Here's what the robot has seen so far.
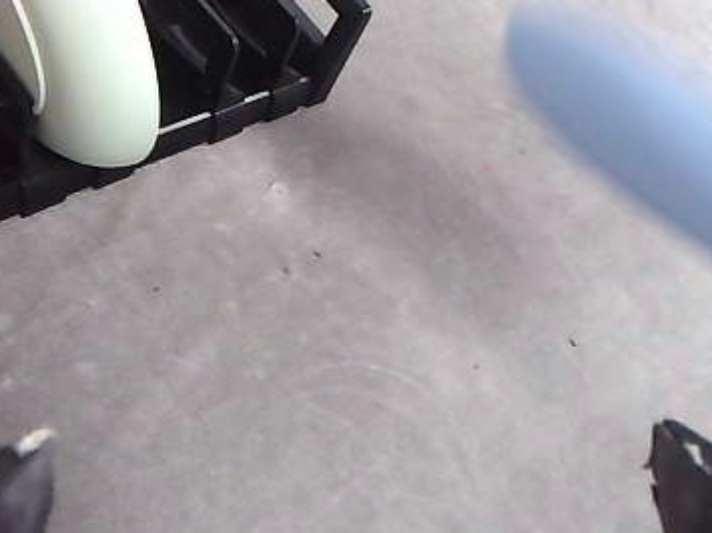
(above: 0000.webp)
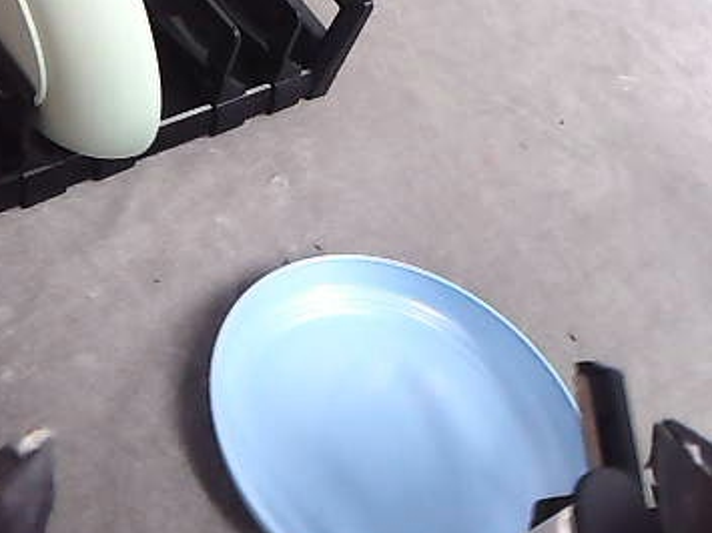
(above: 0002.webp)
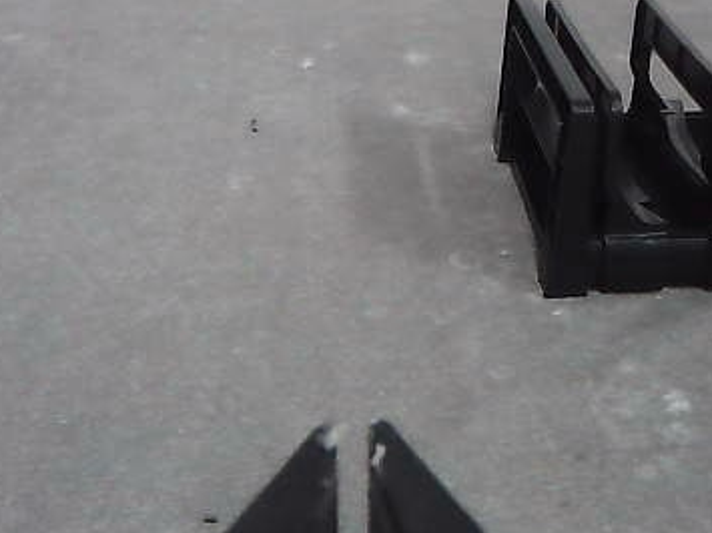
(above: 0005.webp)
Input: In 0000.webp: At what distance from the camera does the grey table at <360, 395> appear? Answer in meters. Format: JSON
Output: {"result_m": 0.465}
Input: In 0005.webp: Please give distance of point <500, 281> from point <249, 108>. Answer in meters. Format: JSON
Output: {"result_m": 0.194}
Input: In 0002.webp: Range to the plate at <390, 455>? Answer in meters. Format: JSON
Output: {"result_m": 0.449}
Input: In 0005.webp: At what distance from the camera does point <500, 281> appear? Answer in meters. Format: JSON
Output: {"result_m": 0.352}
